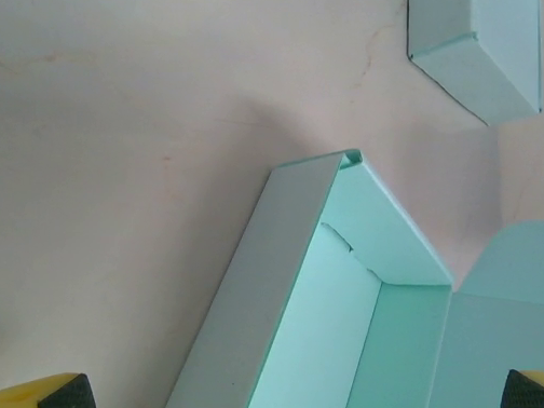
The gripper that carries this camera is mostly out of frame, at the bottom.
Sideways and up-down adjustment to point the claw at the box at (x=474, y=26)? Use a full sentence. The gripper is lined up with the box at (x=474, y=26) once it moves 10.1 cm right and 7.6 cm up.
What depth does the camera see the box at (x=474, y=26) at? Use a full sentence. Relative to the camera, the box at (x=474, y=26) sits at a depth of 23.9 cm.
